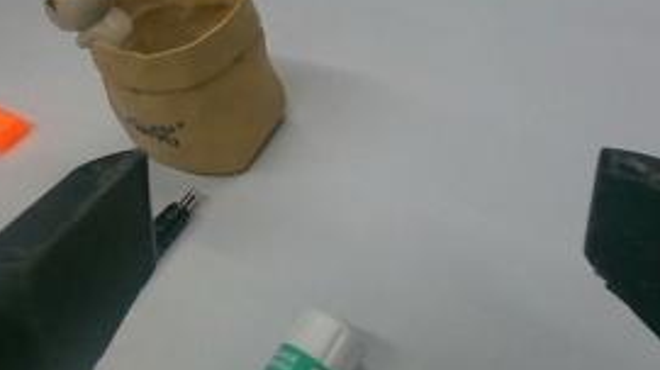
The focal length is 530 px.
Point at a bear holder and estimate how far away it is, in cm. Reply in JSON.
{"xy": [171, 35], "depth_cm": 27.2}
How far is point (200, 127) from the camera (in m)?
0.234
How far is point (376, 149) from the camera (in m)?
0.253
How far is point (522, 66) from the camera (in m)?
0.273
